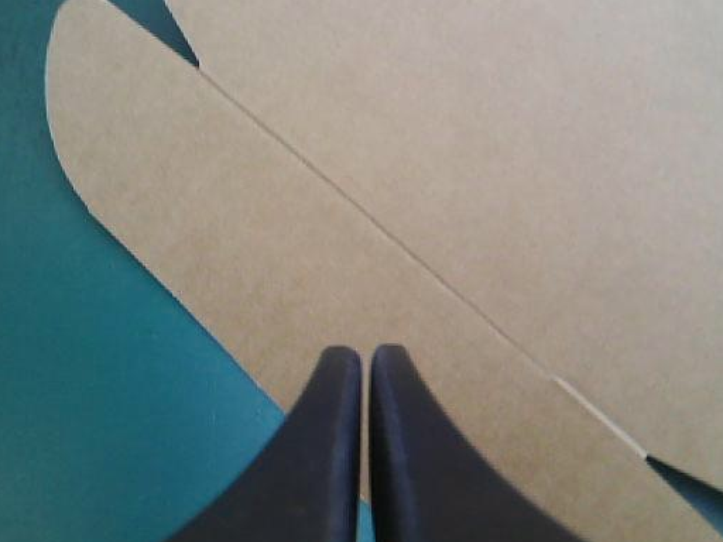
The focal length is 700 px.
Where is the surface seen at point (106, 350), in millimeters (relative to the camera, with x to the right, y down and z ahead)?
(-126, 39, 350)

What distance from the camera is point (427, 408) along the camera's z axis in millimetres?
98

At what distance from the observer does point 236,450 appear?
331 millimetres

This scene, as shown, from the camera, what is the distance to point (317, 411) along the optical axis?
96 millimetres

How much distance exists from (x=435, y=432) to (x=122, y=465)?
28.0cm

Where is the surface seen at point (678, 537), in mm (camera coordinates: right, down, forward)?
(128, 106, 296)

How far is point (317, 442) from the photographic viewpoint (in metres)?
0.089

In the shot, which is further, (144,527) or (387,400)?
(144,527)

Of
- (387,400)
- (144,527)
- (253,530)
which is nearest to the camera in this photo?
(253,530)

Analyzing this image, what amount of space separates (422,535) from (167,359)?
29.4cm

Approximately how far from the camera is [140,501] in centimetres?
33.0

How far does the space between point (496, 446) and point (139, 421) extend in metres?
0.166

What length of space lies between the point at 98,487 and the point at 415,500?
0.296 meters

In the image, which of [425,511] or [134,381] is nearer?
[425,511]

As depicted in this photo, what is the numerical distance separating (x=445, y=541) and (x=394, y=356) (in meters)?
0.047

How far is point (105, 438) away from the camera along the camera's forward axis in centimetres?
33.8

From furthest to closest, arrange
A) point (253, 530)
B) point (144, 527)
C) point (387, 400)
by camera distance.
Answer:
1. point (144, 527)
2. point (387, 400)
3. point (253, 530)

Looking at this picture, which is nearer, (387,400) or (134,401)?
(387,400)

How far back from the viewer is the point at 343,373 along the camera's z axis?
0.108 m

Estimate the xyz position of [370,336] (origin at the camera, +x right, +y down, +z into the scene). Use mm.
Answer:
(4, 31, 333)

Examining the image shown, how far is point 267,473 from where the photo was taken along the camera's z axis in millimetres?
82

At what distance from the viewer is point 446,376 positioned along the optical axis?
323mm

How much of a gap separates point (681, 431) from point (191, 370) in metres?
0.221
